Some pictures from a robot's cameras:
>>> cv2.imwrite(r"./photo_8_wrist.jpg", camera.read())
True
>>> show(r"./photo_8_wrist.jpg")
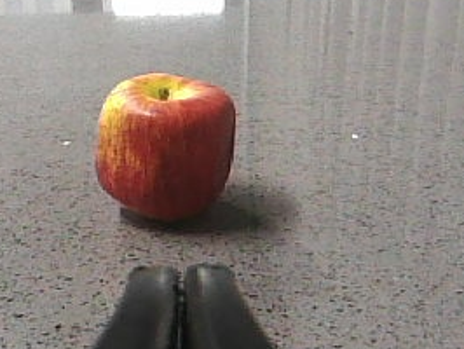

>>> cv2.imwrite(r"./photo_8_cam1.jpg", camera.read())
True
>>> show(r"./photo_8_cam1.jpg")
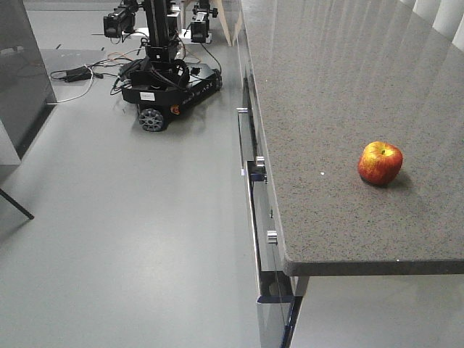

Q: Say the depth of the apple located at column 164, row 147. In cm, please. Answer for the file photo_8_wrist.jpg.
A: 40.7
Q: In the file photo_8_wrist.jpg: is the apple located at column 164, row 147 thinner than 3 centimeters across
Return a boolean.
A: False
